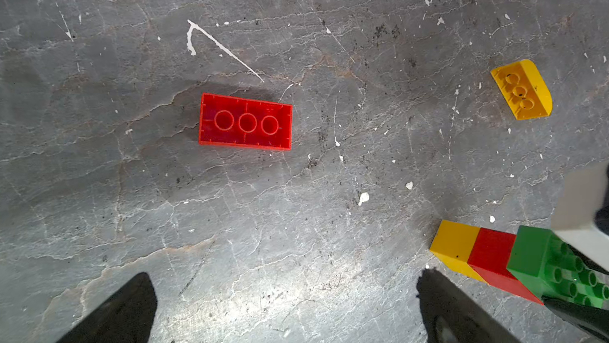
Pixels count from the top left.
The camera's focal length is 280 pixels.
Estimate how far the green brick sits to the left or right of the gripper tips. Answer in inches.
6.3 inches to the right
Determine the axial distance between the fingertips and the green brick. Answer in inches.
Around 2.3 inches
